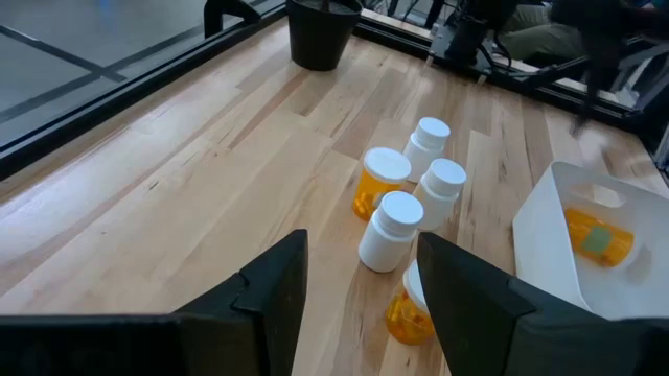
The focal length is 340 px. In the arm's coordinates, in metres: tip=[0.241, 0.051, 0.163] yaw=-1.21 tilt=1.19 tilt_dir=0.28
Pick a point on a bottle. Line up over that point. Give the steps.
Bottle: at (598, 239)
Where the gripper would land: below the image
Offset right in the image ≈ 0.301 m
Offset up in the image ≈ 0.163 m
Image right, in the arm's axes = (cos(yaw), sin(yaw)) = (cos(-1.21), sin(-1.21)) = (0.353, -0.936)
Image up, in the arm's axes = (-sin(yaw), cos(yaw)) = (0.936, 0.353)
Move = offset right · image right + offset up · image up = 0.301 · (0.353, -0.936) + 0.163 · (0.936, 0.353) = (0.259, -0.224) m
New position = tip + move = (0.241, 0.051) + (0.259, -0.224) = (0.500, -0.173) m
Distance to move = √(0.259² + (-0.224)²) = 0.342 m
Lined up already (within 0.02 m)? 0.342 ≥ 0.02, so no
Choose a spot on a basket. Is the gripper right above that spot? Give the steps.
Basket: at (544, 251)
Where the gripper would land: below the image
Offset right in the image ≈ 0.201 m
Offset up in the image ≈ 0.119 m
Image right, in the arm's axes = (cos(yaw), sin(yaw)) = (cos(-1.21), sin(-1.21)) = (0.353, -0.936)
Image up, in the arm's axes = (-sin(yaw), cos(yaw)) = (0.936, 0.353)
Move = offset right · image right + offset up · image up = 0.201 · (0.353, -0.936) + 0.119 · (0.936, 0.353) = (0.182, -0.146) m
New position = tip + move = (0.241, 0.051) + (0.182, -0.146) = (0.423, -0.095) m
Distance to move = √(0.182² + (-0.146)²) = 0.233 m
Lined up (within 0.02 m)? 0.233 ≥ 0.02, so no
